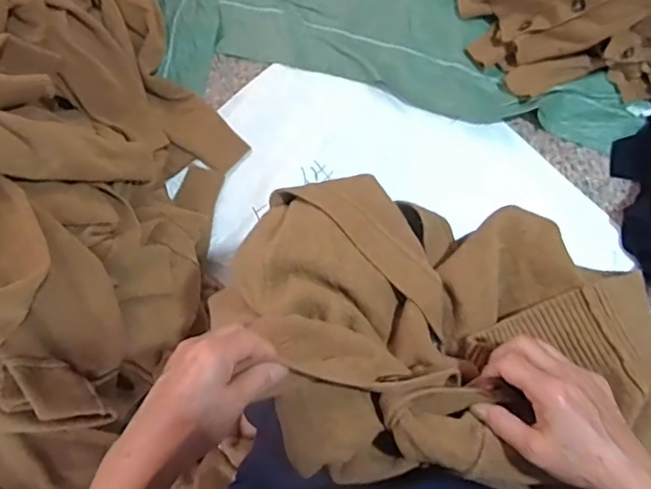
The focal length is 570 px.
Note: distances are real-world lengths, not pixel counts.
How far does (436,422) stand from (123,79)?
0.813 meters

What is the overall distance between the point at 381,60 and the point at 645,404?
0.793 meters

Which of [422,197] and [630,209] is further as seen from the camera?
[422,197]

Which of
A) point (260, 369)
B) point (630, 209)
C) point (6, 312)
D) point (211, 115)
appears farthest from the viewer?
point (211, 115)

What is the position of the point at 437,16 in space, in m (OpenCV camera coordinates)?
(0.225, -0.457, 1.133)

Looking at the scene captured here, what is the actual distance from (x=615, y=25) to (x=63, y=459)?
3.615 feet

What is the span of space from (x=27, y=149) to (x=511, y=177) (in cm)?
81.0

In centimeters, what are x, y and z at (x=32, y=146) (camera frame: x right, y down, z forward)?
(-39.0, -13.0, 74.7)

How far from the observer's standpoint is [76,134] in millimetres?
796

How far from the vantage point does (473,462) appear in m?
0.461

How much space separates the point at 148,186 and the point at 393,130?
18.11 inches

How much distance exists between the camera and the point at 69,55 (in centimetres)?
91.0

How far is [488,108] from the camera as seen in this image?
1083 millimetres

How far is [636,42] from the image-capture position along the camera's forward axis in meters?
1.012

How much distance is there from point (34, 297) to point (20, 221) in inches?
3.99

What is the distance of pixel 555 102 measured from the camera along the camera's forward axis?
1.078 metres

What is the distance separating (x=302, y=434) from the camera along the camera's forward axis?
1.551 ft

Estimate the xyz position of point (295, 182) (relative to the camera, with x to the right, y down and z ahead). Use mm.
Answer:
(-55, -113, 1037)

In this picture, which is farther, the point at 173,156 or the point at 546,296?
the point at 173,156

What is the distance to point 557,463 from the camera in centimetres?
42.2

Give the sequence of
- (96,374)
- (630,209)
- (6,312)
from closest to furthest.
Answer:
(6,312) → (96,374) → (630,209)

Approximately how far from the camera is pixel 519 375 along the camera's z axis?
0.457 metres

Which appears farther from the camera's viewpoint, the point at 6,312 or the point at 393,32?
the point at 393,32
